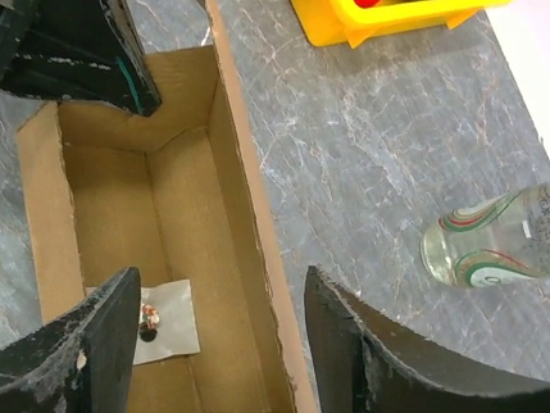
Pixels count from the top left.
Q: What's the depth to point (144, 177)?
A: Approx. 31.1 cm.
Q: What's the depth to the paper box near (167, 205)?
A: Approx. 30.8 cm.
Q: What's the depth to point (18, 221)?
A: Approx. 27.2 cm.
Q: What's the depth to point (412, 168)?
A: Approx. 46.0 cm.
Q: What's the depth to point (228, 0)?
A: Approx. 40.1 cm.
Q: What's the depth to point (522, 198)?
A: Approx. 36.4 cm.
